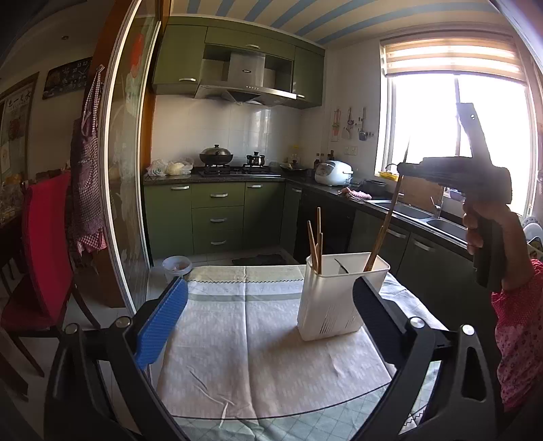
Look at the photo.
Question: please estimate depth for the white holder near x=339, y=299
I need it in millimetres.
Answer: 308 mm

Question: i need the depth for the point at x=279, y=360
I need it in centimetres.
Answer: 30 cm

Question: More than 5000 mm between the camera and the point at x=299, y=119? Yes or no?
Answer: no

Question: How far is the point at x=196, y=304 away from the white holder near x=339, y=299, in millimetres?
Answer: 300 mm

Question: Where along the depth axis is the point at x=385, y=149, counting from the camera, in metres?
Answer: 1.60 m

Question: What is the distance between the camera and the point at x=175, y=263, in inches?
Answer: 60 in

